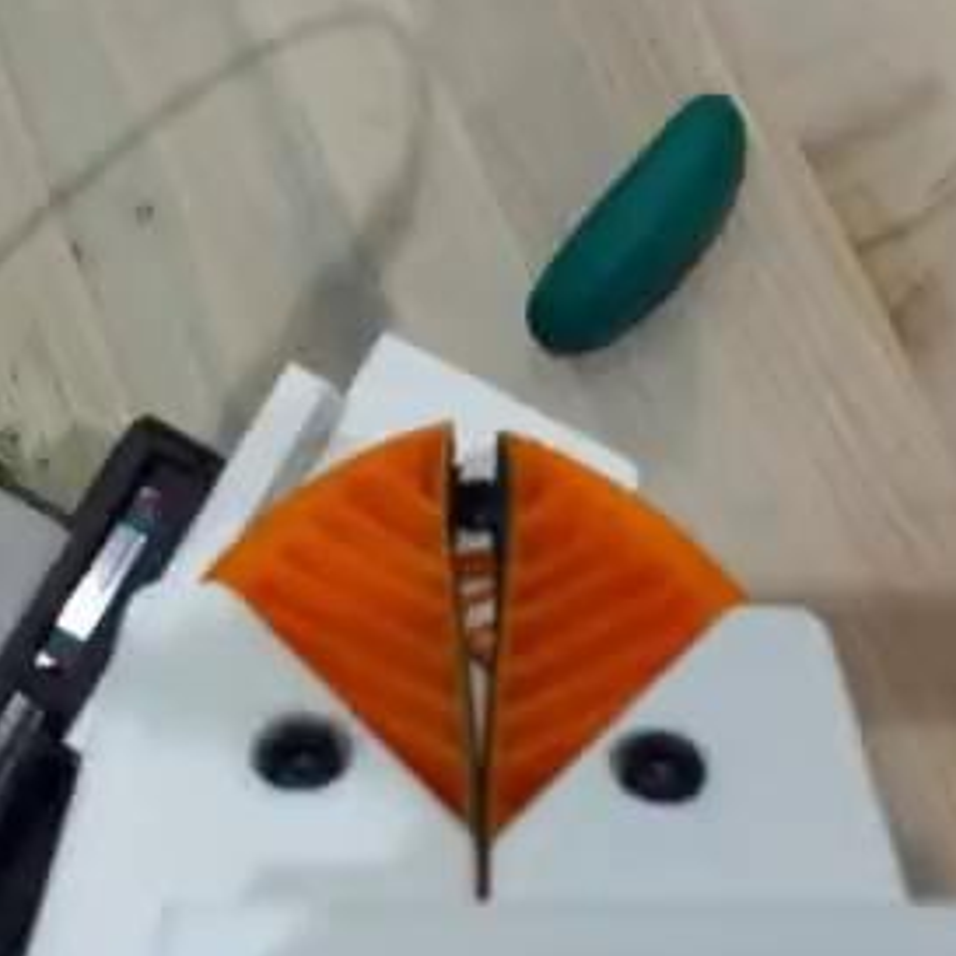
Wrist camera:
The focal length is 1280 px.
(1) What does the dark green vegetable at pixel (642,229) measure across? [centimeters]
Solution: 3.4 centimeters
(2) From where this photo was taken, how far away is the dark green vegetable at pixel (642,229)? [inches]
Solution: 14.5 inches
